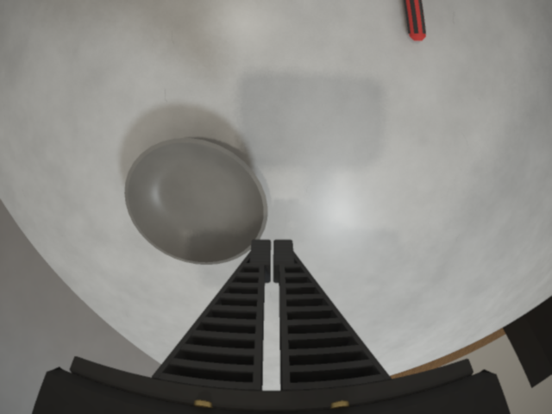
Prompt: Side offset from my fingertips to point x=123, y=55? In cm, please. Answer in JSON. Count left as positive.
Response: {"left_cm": 10.4}

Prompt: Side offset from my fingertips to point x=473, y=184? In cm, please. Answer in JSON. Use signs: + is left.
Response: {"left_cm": -19.3}

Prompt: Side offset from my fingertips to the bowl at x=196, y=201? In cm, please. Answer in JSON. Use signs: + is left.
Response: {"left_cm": 6.1}

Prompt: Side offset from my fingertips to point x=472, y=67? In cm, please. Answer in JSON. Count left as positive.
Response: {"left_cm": -15.6}

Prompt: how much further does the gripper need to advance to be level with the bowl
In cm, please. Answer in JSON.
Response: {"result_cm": 8.5}

